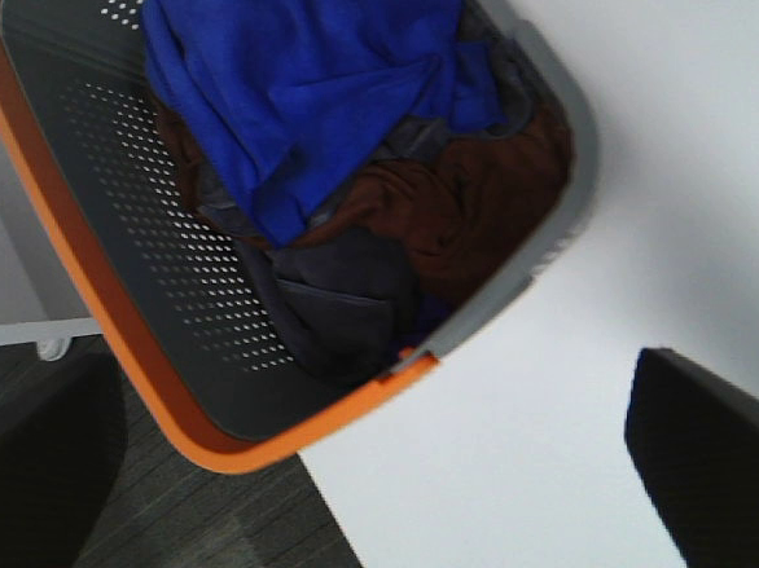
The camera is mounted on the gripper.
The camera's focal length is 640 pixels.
### From the wrist cam's point of view, where is the royal-blue towel at (308,70) relative to the gripper's aim, horizontally and vertically?
Left by 4.3 centimetres, up by 1.6 centimetres.

### Robot self-check: advance 18 centimetres in gripper direction; still short of the dark grey cloth at (339,289)?
Yes.

### Teleop check — nudging the hand 63 centimetres forward, would it still be short of the grey perforated basket at (158,272)?
No.

### What's the depth of the brown cloth at (463,206) in this frame?
42.9 centimetres.

### Sideways, where's the brown cloth at (463,206) compared to the fingertips?
Right by 6.3 centimetres.

